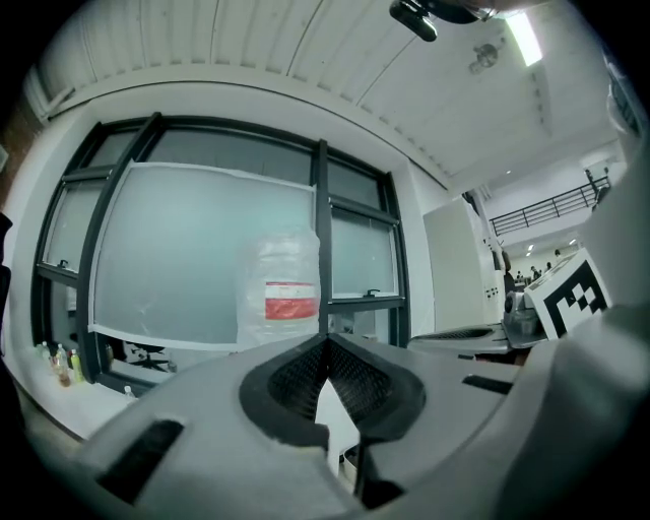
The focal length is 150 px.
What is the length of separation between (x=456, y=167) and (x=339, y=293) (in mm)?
2659

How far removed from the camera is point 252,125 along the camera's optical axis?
3.436ft

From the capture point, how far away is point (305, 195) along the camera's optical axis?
1.19 m

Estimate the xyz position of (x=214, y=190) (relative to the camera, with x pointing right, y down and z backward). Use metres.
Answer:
(-0.761, -0.485, -0.870)

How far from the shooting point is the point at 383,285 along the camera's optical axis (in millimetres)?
1371

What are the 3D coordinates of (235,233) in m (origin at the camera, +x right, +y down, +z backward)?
(-0.579, -0.178, -0.895)

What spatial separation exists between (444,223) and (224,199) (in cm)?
171.9

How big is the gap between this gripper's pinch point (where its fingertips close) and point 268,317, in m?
0.30

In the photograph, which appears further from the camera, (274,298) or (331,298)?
(331,298)

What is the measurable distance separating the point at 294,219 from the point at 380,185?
133.0 cm

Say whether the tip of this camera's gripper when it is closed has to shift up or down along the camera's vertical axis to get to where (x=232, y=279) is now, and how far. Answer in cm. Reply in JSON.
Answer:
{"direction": "down", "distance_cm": 6.1}

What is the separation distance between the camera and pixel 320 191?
45.80 inches

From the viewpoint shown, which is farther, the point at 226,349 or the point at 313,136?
the point at 313,136

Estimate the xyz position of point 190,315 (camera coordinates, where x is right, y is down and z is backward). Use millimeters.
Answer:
(-775, 313, -688)

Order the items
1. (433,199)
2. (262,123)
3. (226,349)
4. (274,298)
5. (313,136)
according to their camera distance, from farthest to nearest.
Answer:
1. (433,199)
2. (313,136)
3. (262,123)
4. (226,349)
5. (274,298)

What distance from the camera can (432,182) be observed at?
1.77 metres

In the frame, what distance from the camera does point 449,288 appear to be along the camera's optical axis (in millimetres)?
1037

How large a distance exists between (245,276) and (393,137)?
78.62 inches

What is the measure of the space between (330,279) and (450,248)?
1.02m

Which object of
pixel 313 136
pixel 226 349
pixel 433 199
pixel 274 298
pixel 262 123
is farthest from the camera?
pixel 433 199

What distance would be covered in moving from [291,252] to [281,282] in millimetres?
86

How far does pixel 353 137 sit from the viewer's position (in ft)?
4.16

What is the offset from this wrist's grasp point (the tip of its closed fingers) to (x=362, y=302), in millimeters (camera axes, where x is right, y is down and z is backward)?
(272, 265, -1033)

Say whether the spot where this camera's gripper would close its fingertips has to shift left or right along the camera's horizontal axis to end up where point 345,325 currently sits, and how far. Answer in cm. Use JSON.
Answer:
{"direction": "right", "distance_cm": 16.2}

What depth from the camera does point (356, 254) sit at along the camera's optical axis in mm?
1292

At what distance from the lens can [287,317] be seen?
369 millimetres

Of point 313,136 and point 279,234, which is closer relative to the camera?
point 279,234
